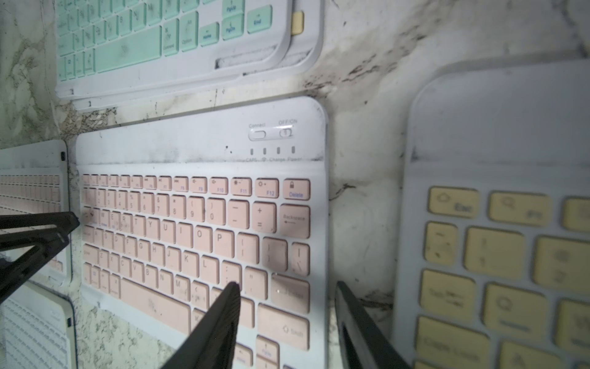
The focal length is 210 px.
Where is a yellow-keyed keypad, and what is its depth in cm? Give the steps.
Location: (515, 309)
Opposite edges: (510, 336), (520, 289)
Size in pixels = √((520 − 510)² + (336 − 289)²) = 48 px
Real size ≈ 1.5 cm
Distance from the camera = focal length × real size ÷ size in pixels = 210 × 1.5 ÷ 48 = 6.6 cm
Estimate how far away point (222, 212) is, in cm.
12.5
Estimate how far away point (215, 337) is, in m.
0.066
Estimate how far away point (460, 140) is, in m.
0.075
